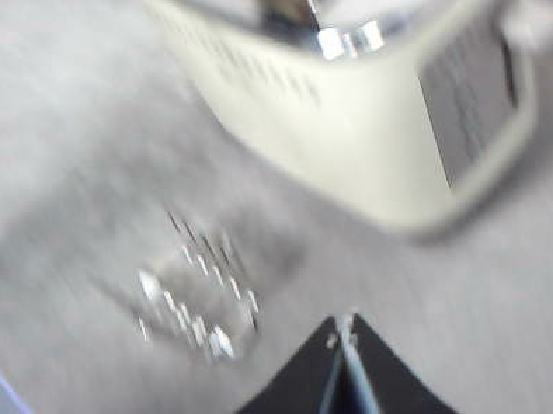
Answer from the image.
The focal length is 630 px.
From the camera's viewpoint, is the toaster near (375, 86) closer in than the spot at pixel (281, 204)? (yes/no) yes
depth check: the spot at pixel (110, 104) vs the spot at pixel (546, 70), which is farther
Tell me briefly. Farther: the spot at pixel (110, 104)
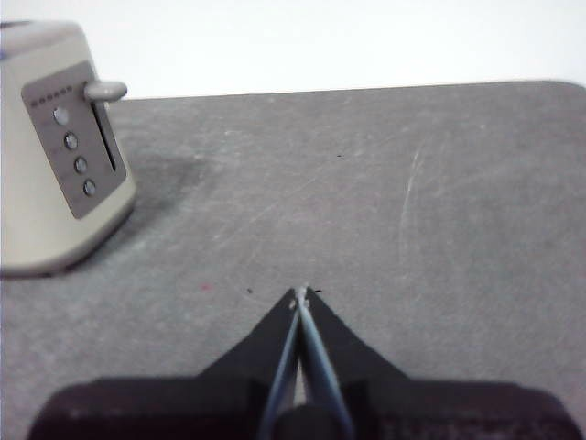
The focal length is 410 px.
From the camera's viewpoint, is the spot at pixel (419, 192) closer in than the spot at pixel (482, 277)? (yes/no) no
depth check: the spot at pixel (274, 319) vs the button near (70, 141), which is farther
Tell me briefly. Farther: the button near (70, 141)
